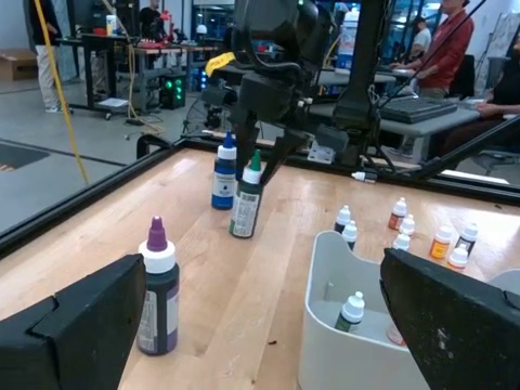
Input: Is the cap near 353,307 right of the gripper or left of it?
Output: Right
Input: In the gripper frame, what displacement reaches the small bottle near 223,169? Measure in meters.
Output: 0.018 m left, 0.075 m down, 0.381 m forward
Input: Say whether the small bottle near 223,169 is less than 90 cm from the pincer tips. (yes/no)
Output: Yes
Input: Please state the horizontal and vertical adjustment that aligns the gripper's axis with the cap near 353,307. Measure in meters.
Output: 0.087 m right, 0.116 m down
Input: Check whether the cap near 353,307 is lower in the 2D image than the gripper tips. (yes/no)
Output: Yes
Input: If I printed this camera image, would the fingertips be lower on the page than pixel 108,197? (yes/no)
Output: Yes
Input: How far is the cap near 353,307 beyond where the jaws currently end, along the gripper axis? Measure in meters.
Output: 0.130 m
